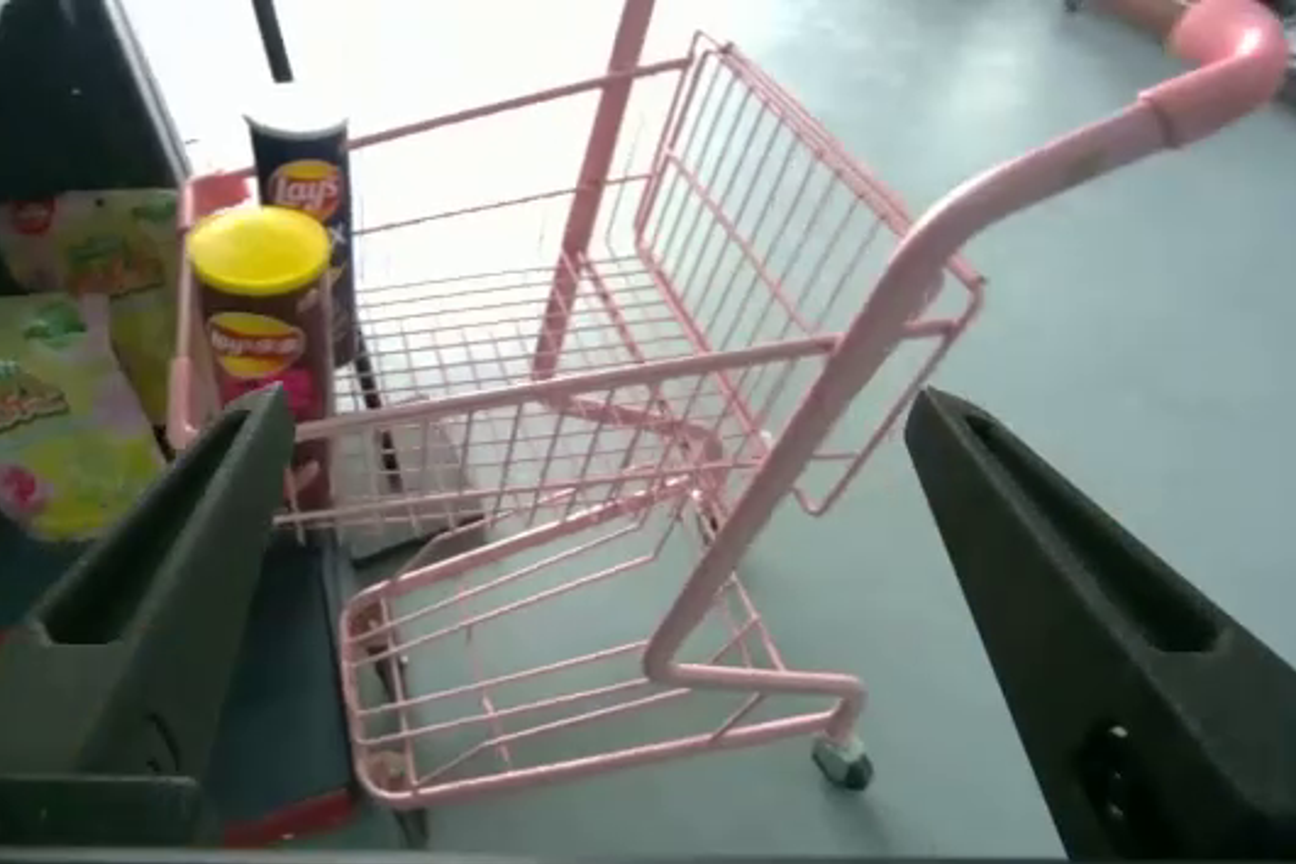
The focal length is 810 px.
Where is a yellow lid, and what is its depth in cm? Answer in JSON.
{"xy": [257, 247], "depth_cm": 40.4}
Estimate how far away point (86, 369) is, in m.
0.573
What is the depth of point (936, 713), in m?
1.093
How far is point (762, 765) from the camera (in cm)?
105.3
